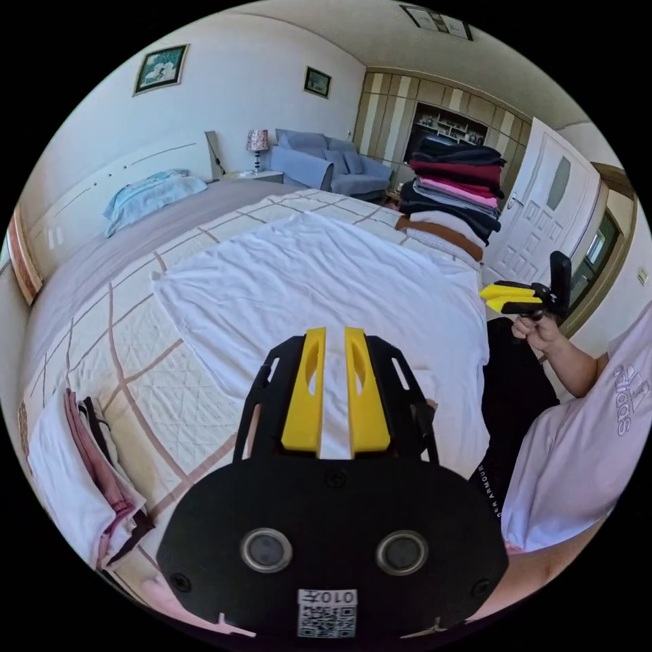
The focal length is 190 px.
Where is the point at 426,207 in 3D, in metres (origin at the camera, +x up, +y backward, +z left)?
(0.456, -0.552, -0.354)

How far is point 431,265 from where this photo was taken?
0.521 metres

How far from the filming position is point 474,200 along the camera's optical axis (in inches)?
16.95

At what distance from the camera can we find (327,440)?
0.219 metres

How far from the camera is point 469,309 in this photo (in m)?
0.431

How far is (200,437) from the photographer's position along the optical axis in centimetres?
19.5

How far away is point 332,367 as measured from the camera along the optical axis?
283 mm

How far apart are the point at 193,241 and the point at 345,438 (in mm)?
692

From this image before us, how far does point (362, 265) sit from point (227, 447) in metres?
0.465

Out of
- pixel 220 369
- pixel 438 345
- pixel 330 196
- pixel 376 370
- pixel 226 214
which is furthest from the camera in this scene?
pixel 330 196

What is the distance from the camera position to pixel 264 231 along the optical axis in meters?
0.543

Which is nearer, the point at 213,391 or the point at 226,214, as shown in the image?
the point at 213,391

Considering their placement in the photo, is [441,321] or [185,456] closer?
[185,456]

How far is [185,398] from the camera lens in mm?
221

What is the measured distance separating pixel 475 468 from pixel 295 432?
13.52 inches

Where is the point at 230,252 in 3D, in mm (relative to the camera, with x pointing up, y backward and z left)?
(216, -450, 266)

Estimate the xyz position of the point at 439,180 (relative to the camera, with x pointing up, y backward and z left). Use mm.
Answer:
(507, -449, -371)

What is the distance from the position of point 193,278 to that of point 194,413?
32.2cm

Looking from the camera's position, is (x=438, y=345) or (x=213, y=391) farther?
(x=438, y=345)

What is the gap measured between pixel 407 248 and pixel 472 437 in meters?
0.537

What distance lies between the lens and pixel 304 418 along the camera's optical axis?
71 mm

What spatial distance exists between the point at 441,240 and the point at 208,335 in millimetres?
796

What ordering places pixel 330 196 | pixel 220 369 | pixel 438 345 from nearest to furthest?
pixel 220 369
pixel 438 345
pixel 330 196
